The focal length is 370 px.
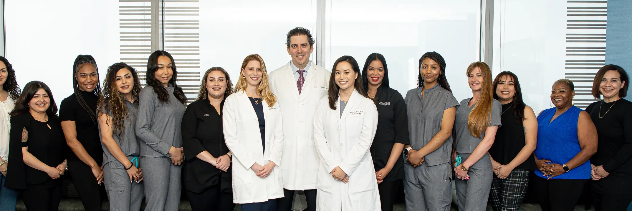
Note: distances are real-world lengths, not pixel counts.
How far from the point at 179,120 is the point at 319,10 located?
199cm

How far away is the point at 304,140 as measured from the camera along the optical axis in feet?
9.10

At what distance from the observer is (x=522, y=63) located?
406 centimetres

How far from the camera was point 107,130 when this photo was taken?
264 cm

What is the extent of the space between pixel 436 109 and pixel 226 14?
8.01 feet

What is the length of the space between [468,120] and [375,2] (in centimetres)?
182

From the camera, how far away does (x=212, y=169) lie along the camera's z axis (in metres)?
2.63

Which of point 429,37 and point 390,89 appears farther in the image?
point 429,37

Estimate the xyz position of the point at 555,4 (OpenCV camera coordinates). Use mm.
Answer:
(2556, -1076, 4030)

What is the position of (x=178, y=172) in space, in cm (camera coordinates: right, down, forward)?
(-105, 51, 281)

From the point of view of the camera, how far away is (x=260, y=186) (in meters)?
2.59

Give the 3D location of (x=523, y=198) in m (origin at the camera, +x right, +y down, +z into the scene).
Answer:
(1.93, 0.87, 3.53)

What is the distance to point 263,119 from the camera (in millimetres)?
2646

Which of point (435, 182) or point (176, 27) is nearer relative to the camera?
point (435, 182)

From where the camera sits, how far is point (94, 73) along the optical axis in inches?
115

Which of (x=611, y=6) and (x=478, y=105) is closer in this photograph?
(x=478, y=105)

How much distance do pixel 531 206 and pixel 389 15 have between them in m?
2.32

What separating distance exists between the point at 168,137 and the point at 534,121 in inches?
109

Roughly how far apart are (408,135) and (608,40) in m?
2.70

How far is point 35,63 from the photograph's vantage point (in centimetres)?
386

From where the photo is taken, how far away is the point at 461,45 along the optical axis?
410cm
